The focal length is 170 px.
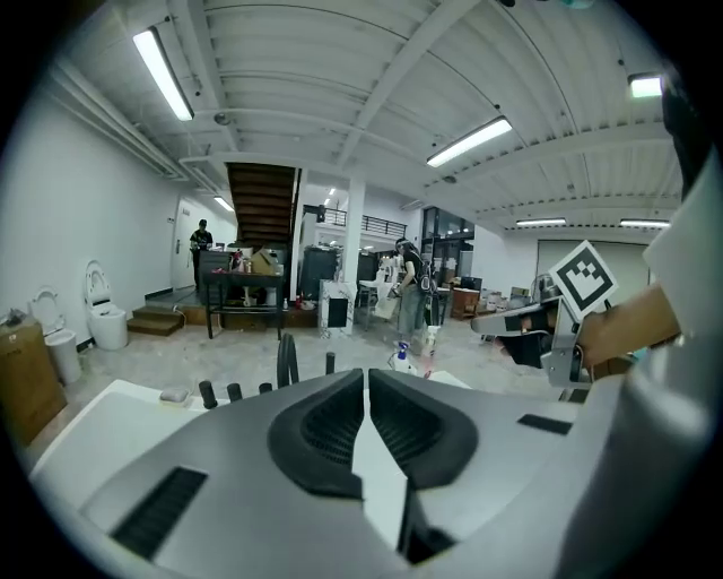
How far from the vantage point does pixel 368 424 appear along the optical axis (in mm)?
521

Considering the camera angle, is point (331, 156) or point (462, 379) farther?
point (331, 156)

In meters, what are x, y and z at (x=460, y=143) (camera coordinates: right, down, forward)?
(1.078, -1.586, 1.347)

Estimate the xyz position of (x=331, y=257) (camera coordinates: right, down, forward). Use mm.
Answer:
(-502, -545, 2855)

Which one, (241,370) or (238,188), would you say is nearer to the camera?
(241,370)

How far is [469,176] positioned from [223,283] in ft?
12.611

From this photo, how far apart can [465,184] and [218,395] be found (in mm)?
4419

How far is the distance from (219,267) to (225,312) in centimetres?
75.6

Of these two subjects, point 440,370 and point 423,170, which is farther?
point 423,170

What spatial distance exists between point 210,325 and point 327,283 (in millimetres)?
1607

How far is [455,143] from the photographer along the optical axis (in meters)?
1.386

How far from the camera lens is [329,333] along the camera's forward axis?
7.494ft

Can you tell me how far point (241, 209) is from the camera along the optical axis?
2.944 meters

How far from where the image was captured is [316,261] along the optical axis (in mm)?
2761

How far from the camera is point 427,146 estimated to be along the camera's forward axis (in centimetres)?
187.2

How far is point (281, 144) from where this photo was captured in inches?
77.06

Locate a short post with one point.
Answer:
[329, 363]

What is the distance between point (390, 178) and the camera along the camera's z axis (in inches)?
110.30
